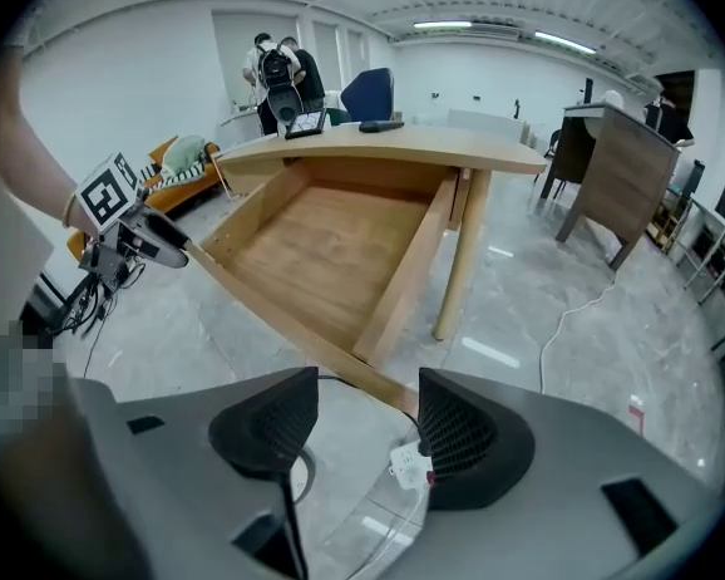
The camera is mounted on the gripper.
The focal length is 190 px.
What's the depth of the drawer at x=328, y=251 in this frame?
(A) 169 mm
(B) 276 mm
B
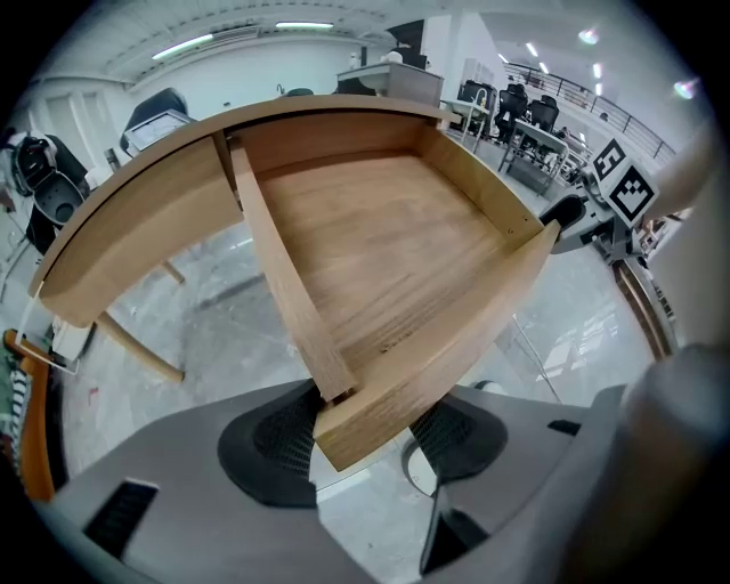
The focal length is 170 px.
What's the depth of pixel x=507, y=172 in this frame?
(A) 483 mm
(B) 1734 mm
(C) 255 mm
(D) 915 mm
B
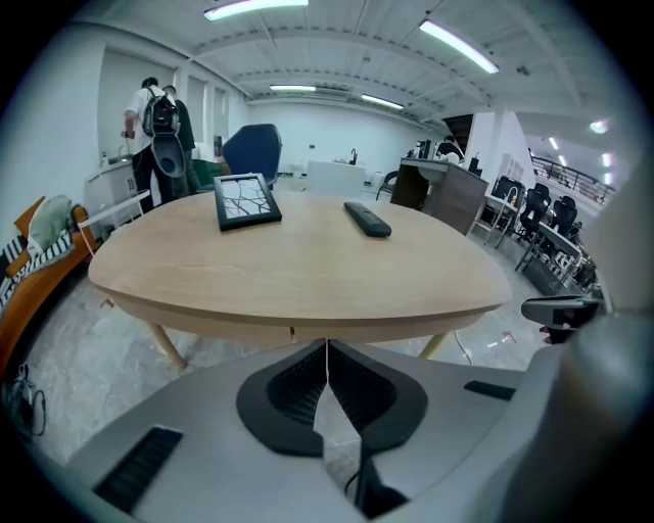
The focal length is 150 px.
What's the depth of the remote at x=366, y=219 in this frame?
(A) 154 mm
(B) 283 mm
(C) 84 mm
B
